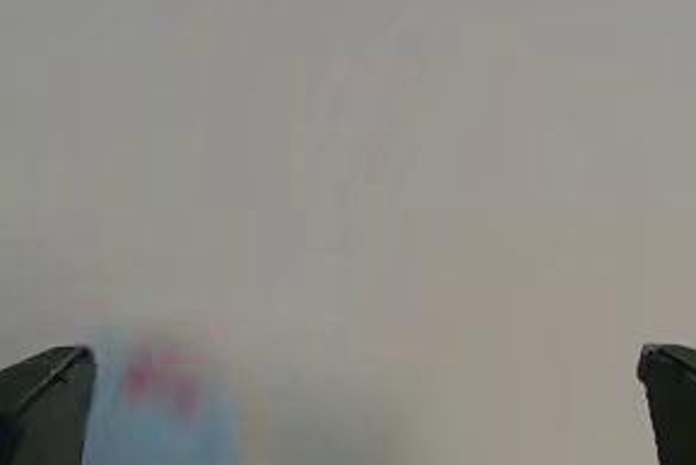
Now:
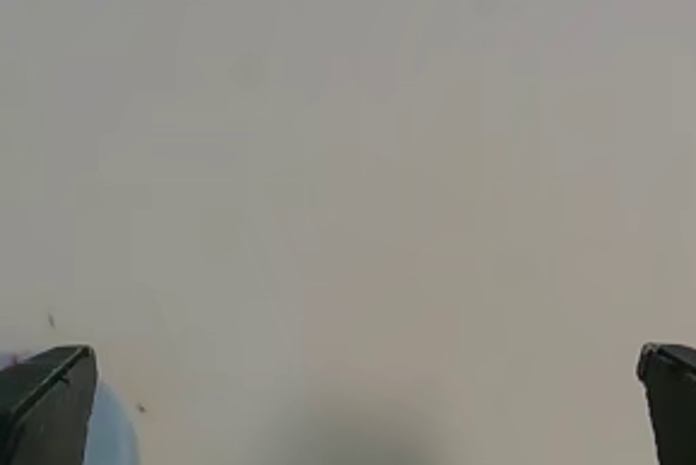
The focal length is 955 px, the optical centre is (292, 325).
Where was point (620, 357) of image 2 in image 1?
hidden
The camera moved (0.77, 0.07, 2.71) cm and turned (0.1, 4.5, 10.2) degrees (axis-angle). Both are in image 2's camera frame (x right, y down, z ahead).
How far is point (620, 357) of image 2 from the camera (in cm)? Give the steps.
Same point in image 1: hidden, so can't triangulate
Depth ≈ 18.4 cm
